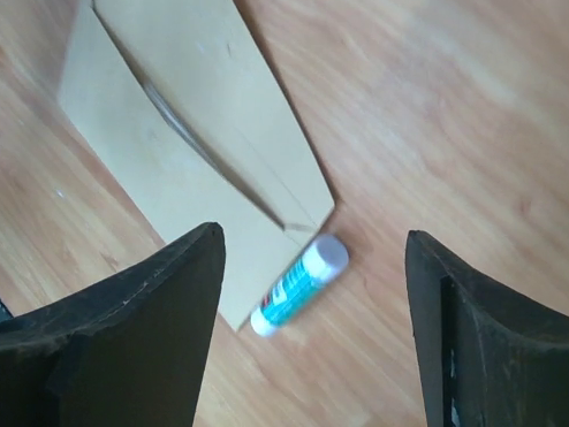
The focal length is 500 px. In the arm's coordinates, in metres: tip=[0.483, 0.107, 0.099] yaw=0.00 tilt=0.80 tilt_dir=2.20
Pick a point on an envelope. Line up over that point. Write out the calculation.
Envelope: at (162, 36)
Where the gripper would land: (419, 176)
Gap right in the picture ≈ -0.161 m
Gap up in the picture ≈ 0.063 m
Picture right, in the arm's axes = (cos(yaw), sin(yaw)) = (cos(0.00), sin(0.00)) = (1.000, 0.000)
Picture up, in the arm's axes = (-sin(yaw), cos(yaw)) = (0.000, 1.000)
Move = gap right · picture right + gap up · picture up = -0.161 · (1.000, 0.000) + 0.063 · (0.000, 1.000) = (-0.161, 0.063) m
Target = tip + move = (0.483, 0.107) + (-0.161, 0.063) = (0.322, 0.170) m
Distance to move = √((-0.161)² + 0.063²) = 0.173 m
Lined up already (within 0.02 m)? 0.173 ≥ 0.02, so no
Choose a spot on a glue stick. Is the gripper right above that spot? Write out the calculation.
Glue stick: at (321, 261)
Where the gripper would land: (419, 176)
Gap right in the picture ≈ -0.042 m
Gap up in the picture ≈ -0.044 m
Picture right, in the arm's axes = (cos(yaw), sin(yaw)) = (cos(0.00), sin(0.00)) = (1.000, 0.000)
Picture up, in the arm's axes = (-sin(yaw), cos(yaw)) = (0.000, 1.000)
Move = gap right · picture right + gap up · picture up = -0.042 · (1.000, 0.000) + (-0.044) · (0.000, 1.000) = (-0.042, -0.044) m
Target = tip + move = (0.483, 0.107) + (-0.042, -0.044) = (0.441, 0.063) m
Distance to move = √((-0.042)² + (-0.044)²) = 0.061 m
Lined up (within 0.02 m)? 0.061 ≥ 0.02, so no
